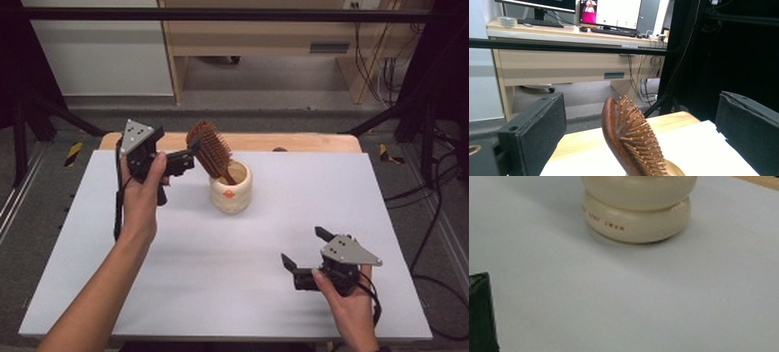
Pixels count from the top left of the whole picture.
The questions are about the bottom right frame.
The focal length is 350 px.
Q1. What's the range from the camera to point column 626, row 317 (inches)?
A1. 9.4 in

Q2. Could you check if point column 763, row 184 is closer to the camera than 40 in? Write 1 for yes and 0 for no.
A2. 1

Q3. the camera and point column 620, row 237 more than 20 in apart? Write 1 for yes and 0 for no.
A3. 0

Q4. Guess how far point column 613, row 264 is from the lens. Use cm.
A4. 28.6 cm

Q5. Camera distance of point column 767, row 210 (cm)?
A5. 37.1 cm

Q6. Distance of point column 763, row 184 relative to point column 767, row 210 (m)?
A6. 0.109 m

